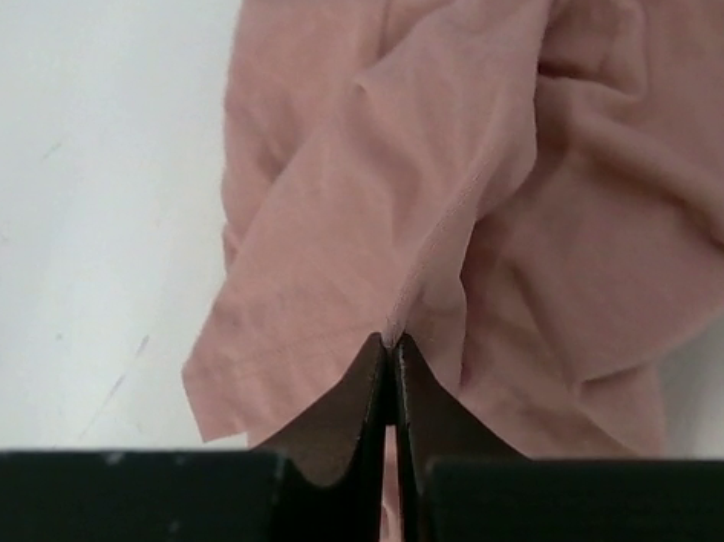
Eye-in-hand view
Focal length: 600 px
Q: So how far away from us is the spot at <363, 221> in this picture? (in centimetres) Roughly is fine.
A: 18 cm
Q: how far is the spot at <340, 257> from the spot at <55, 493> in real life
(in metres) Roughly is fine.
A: 0.16 m
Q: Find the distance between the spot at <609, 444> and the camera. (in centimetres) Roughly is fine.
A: 16 cm
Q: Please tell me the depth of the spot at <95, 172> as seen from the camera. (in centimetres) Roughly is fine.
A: 30 cm
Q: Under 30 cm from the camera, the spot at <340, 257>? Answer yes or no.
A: yes
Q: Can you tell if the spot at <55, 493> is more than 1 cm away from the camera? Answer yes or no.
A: yes
